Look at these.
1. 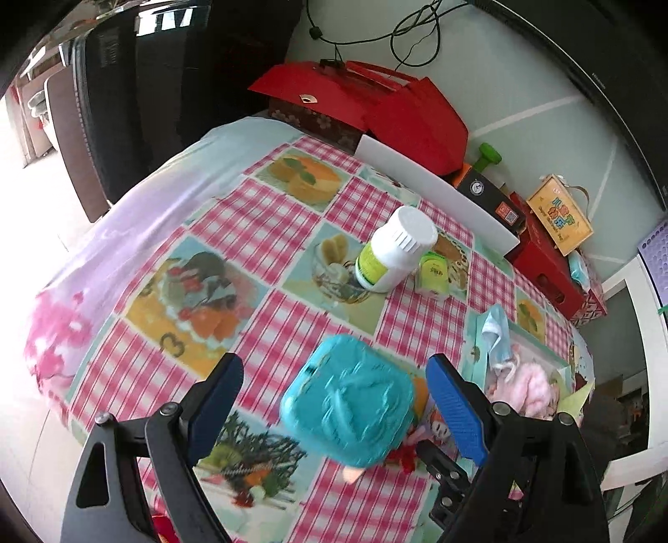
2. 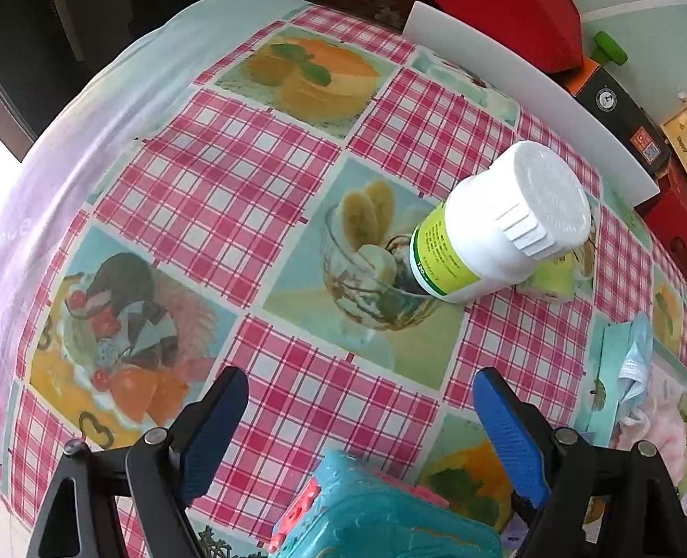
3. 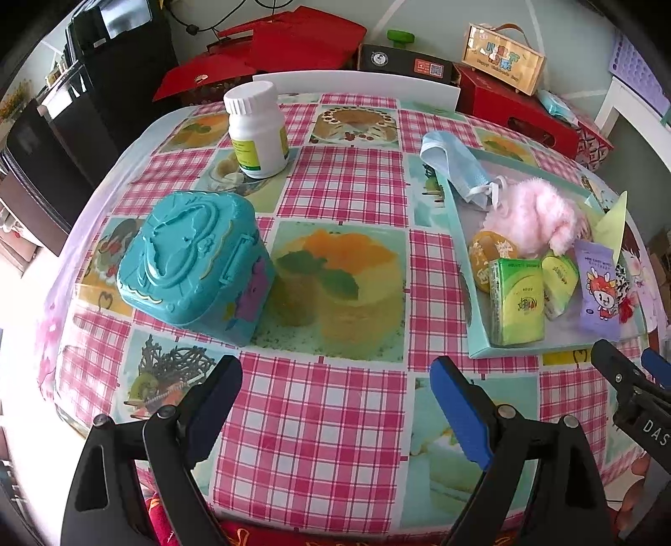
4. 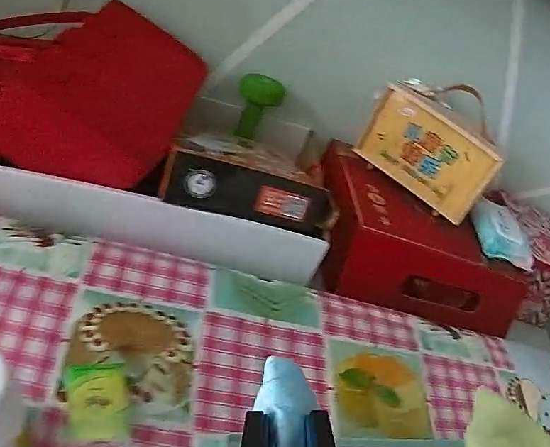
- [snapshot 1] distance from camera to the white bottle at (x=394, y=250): 244 mm
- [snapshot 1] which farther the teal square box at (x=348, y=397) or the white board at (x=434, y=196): the white board
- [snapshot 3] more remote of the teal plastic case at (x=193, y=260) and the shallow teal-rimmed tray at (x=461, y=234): the shallow teal-rimmed tray
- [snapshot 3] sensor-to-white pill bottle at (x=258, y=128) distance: 201 mm
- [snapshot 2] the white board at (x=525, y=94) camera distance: 289 mm
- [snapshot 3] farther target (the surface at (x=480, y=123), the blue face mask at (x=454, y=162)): the surface at (x=480, y=123)
